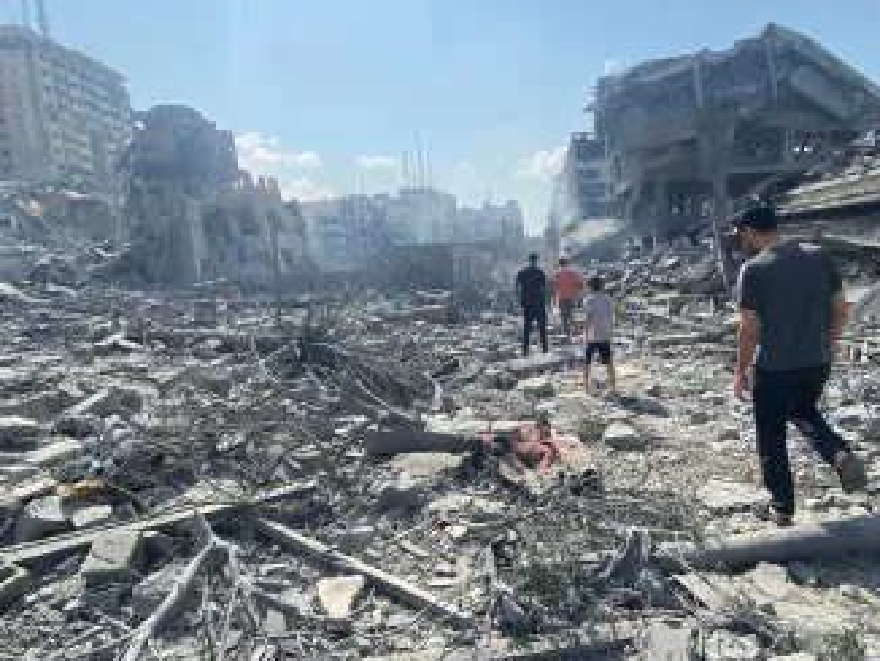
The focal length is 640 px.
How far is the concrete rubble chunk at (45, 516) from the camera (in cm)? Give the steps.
Edges: (12, 531), (71, 515)
Real size ≈ 36.1 cm
Apparent size = √((71 - 12)² + (531 - 515)²) = 61 px
Depth = focal length × real size / apparent size = 640 × 36.1 / 61 = 378.8 cm
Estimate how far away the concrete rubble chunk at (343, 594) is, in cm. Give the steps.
Edges: (315, 585), (365, 585)
Real size ≈ 23.2 cm
Apparent size = 365 - 315 = 50 px
Depth = focal length × real size / apparent size = 640 × 23.2 / 50 = 297.0 cm
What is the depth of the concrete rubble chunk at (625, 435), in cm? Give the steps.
Edges: (601, 439), (644, 439)
Real size ≈ 32.3 cm
Apparent size = 644 - 601 = 43 px
Depth = focal length × real size / apparent size = 640 × 32.3 / 43 = 480.7 cm
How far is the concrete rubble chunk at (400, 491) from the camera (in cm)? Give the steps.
Edges: (377, 493), (424, 493)
Real size ≈ 29.2 cm
Apparent size = 424 - 377 = 47 px
Depth = focal length × real size / apparent size = 640 × 29.2 / 47 = 397.6 cm
